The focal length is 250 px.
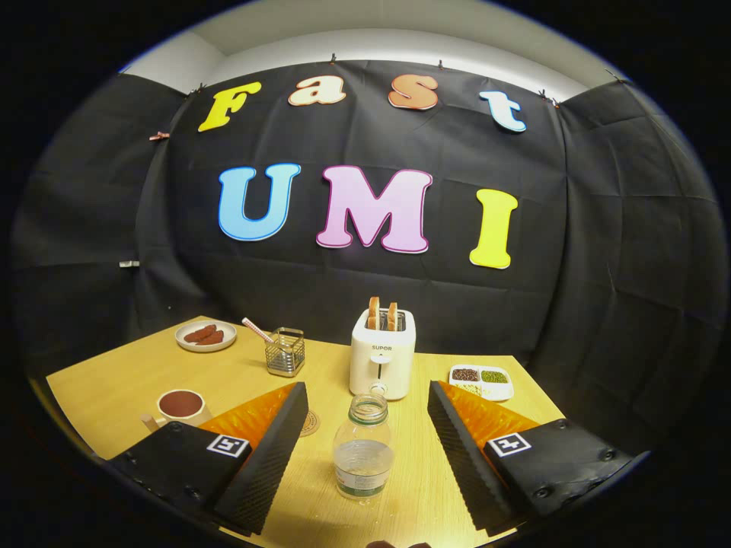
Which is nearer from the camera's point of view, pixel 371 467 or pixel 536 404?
pixel 371 467

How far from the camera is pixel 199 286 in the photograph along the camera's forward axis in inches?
31.90

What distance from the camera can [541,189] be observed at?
26.90 inches

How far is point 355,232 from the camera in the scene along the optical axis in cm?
72.8

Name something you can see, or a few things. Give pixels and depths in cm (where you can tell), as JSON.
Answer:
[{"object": "round coaster", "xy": [309, 422]}, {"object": "white divided dish", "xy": [482, 380], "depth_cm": 45.0}, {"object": "wire holder", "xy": [285, 352]}, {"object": "wooden table", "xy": [121, 388]}, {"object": "cream cup", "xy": [180, 407], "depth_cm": 23.4}, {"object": "clear plastic bottle", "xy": [363, 445]}]

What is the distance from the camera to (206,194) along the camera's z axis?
759 millimetres

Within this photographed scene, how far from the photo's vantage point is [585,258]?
0.624 meters

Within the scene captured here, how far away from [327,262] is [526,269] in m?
0.652

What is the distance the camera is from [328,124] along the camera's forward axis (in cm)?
71.2

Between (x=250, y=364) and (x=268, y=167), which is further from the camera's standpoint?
(x=268, y=167)

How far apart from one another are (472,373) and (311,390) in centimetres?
35.6

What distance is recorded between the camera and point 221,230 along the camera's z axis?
764 mm

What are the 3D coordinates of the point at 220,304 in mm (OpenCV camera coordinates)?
(-540, 122, 811)

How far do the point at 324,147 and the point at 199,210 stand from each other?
0.530m

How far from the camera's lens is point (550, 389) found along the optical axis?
2.168 feet

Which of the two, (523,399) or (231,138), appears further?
(231,138)

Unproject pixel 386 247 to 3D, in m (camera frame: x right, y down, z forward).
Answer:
(0.061, -0.088, 0.725)

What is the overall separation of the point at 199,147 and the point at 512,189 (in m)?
1.239
